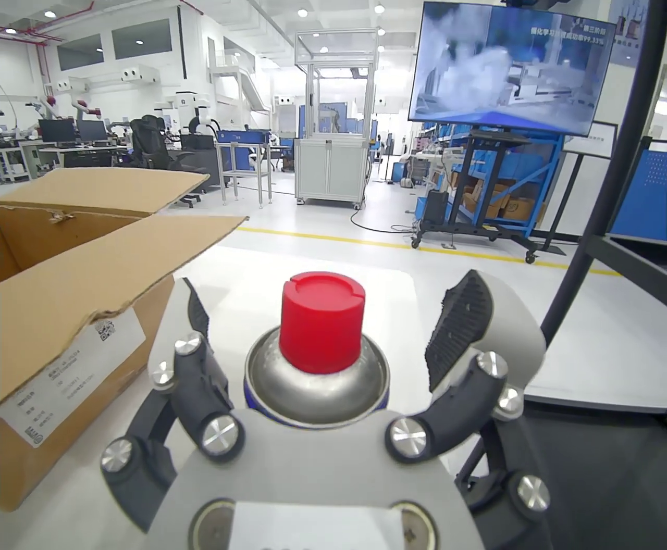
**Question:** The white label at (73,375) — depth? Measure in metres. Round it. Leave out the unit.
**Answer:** 0.2

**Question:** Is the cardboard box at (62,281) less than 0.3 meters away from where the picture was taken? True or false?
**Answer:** True.

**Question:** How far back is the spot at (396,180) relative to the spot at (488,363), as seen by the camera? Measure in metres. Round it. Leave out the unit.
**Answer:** 5.6

